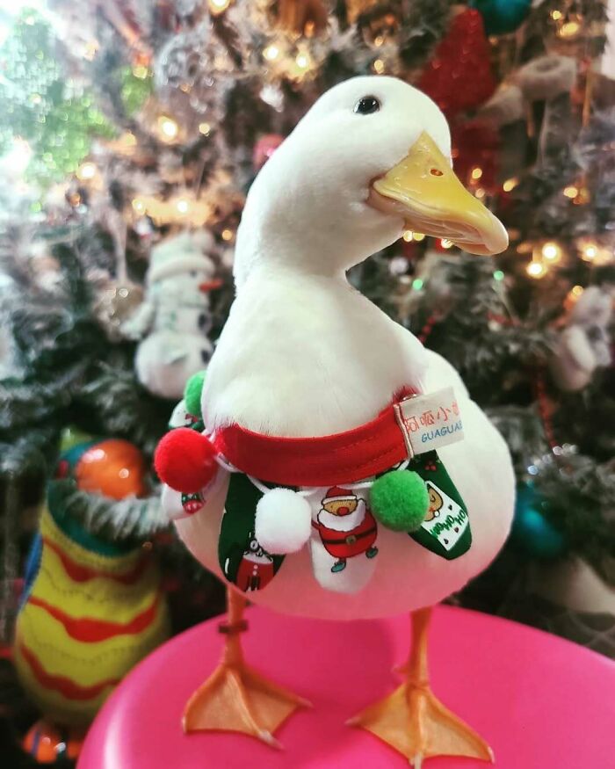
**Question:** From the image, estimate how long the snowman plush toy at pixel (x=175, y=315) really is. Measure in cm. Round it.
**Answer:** Measured along its longest side, the snowman plush toy at pixel (x=175, y=315) is about 11 centimeters.

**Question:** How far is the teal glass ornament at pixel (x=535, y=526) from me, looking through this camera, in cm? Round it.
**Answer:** From the viewpoint of this photo, the teal glass ornament at pixel (x=535, y=526) is 59 centimeters away.

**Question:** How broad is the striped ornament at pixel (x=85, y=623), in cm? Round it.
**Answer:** The striped ornament at pixel (x=85, y=623) is roughly 10 centimeters across.

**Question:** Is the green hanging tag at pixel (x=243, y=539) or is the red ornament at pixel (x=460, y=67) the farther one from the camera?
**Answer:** Given the green hanging tag at pixel (x=243, y=539) and the red ornament at pixel (x=460, y=67), the farther one from the lens is the red ornament.

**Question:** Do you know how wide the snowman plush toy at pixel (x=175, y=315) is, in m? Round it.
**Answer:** A gripper closing on the snowman plush toy at pixel (x=175, y=315) needs an opening of about 0.05 meters.

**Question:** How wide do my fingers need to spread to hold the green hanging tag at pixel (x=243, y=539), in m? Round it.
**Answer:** The breadth of the green hanging tag at pixel (x=243, y=539) is about 0.03 meters.

